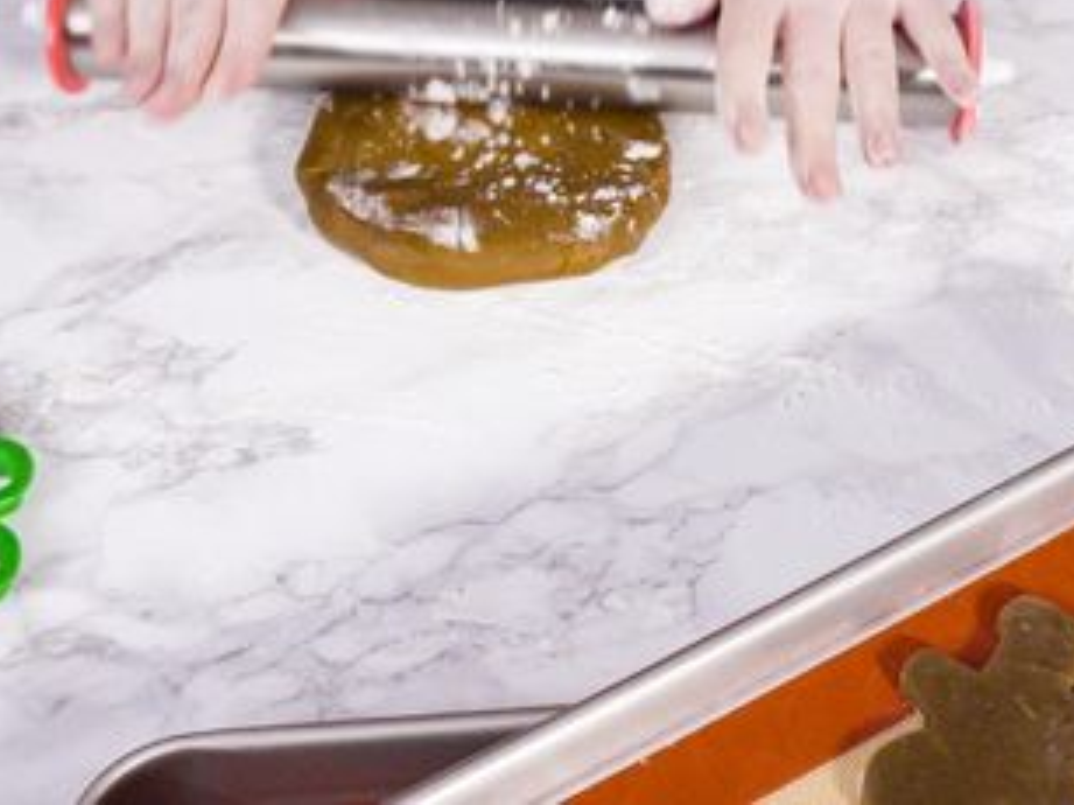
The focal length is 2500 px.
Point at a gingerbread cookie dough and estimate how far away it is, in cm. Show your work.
Location: (481, 187)
Endpoints: (299, 183), (666, 190)
Apparent size = √((666 - 299)² + (190 - 183)²) = 367 px
Actual size ≈ 15.0 cm
Depth = focal length × actual size / apparent size = 2500 × 15.0 / 367 = 102.2 cm
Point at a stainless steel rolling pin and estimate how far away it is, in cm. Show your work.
Location: (491, 43)
Endpoints: (43, 15), (981, 71)
Apparent size = √((981 - 43)² + (71 - 15)²) = 940 px
Actual size ≈ 38.9 cm
Depth = focal length × actual size / apparent size = 2500 × 38.9 / 940 = 103.5 cm
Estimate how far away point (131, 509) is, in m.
0.915
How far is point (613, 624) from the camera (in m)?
0.883
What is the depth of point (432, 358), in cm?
97.5
